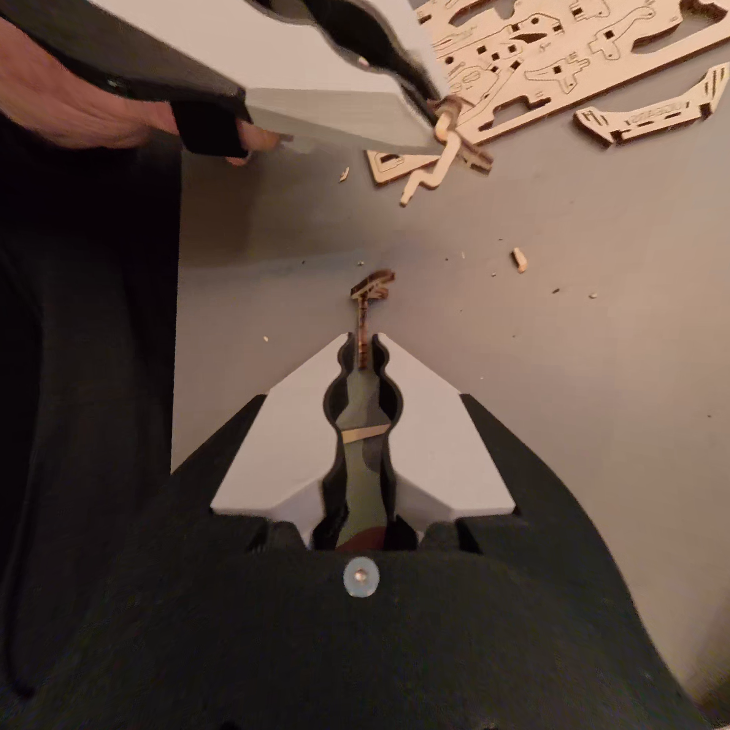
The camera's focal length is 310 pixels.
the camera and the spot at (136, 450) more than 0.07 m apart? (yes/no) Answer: Yes
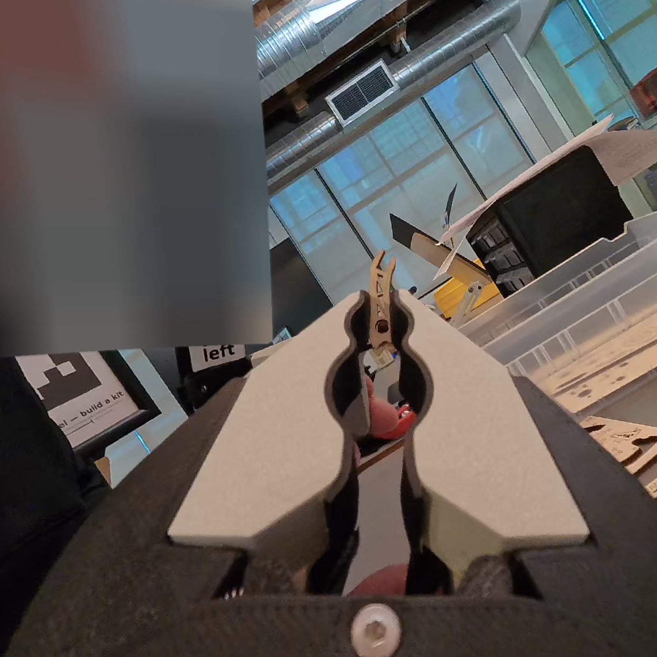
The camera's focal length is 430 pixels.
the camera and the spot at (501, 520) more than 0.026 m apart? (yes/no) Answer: Yes
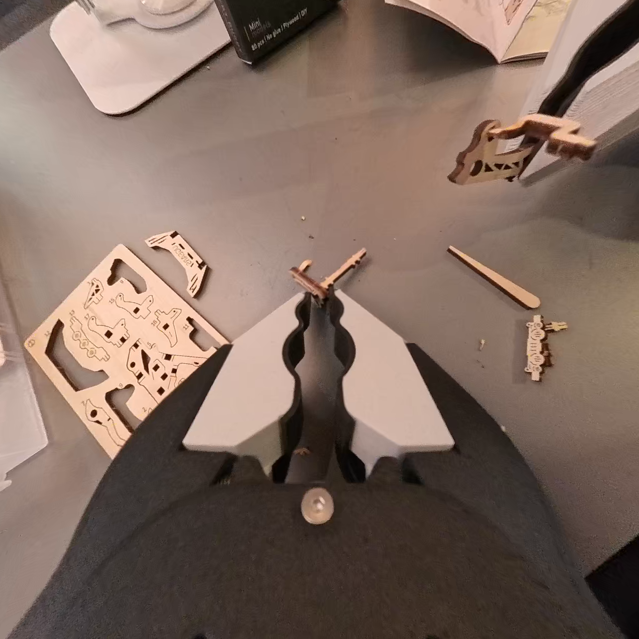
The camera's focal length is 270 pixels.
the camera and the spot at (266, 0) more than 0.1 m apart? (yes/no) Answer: Yes
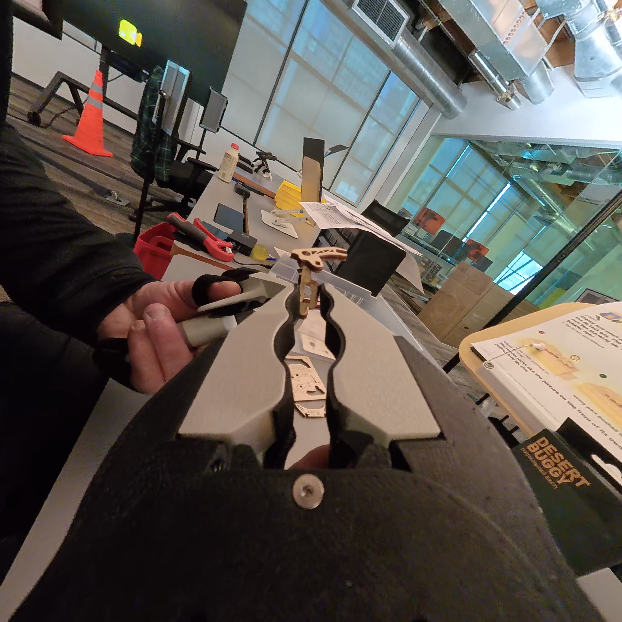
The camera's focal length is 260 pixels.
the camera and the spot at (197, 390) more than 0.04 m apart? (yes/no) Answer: Yes
